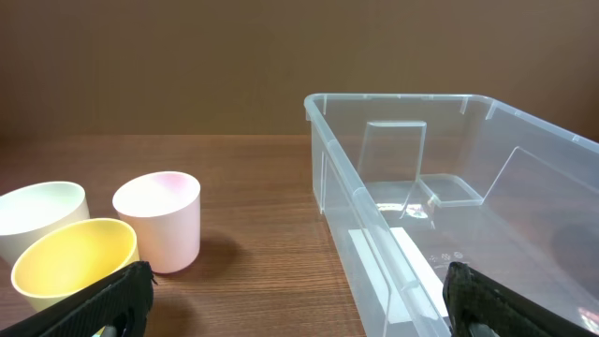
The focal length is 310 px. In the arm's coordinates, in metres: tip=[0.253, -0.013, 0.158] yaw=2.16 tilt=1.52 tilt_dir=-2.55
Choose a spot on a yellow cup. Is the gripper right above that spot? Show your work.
Yellow cup: pixel (76, 256)
Where the gripper would land: below the image
Error right in the image ~ -0.178 m
Error up in the image ~ 0.112 m
Image right, in the arm's axes = (cos(yaw), sin(yaw)) = (cos(2.16), sin(2.16)) = (-0.556, 0.831)
Image up, in the arm's axes = (-sin(yaw), cos(yaw)) = (-0.831, -0.556)
Move = error right * image right + error up * image up = -0.178 * (-0.556, 0.831) + 0.112 * (-0.831, -0.556) = (0.006, -0.210) m
Goal = tip + move = (0.253, -0.013) + (0.006, -0.210) = (0.259, -0.223) m
Distance to move = sqrt(0.006**2 + (-0.210)**2) = 0.210 m
Lined up (within 0.02 m)? 0.210 >= 0.02, so no
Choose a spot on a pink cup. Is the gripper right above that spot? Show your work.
Pink cup: pixel (156, 199)
Where the gripper would land: below the image
Error right in the image ~ -0.146 m
Error up in the image ~ 0.195 m
Image right, in the arm's axes = (cos(yaw), sin(yaw)) = (cos(2.16), sin(2.16)) = (-0.556, 0.831)
Image up, in the arm's axes = (-sin(yaw), cos(yaw)) = (-0.831, -0.556)
Move = error right * image right + error up * image up = -0.146 * (-0.556, 0.831) + 0.195 * (-0.831, -0.556) = (-0.081, -0.230) m
Goal = tip + move = (0.253, -0.013) + (-0.081, -0.230) = (0.172, -0.243) m
Distance to move = sqrt((-0.081)**2 + (-0.230)**2) = 0.244 m
Lined up (within 0.02 m)? 0.244 >= 0.02, so no
